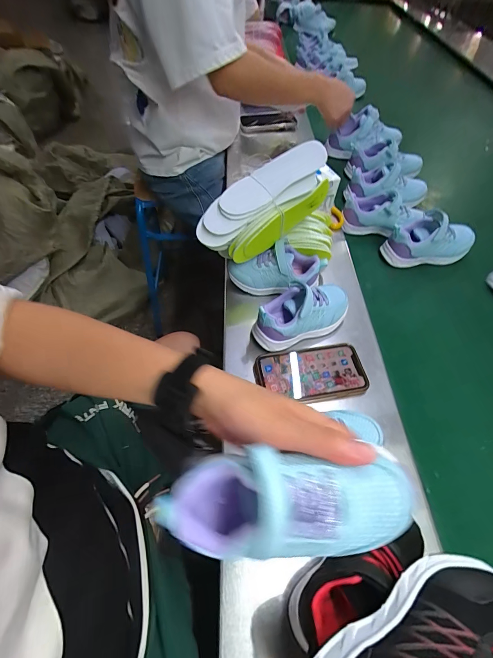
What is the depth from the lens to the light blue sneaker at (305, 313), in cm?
45.9
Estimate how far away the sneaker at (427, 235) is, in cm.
60.2
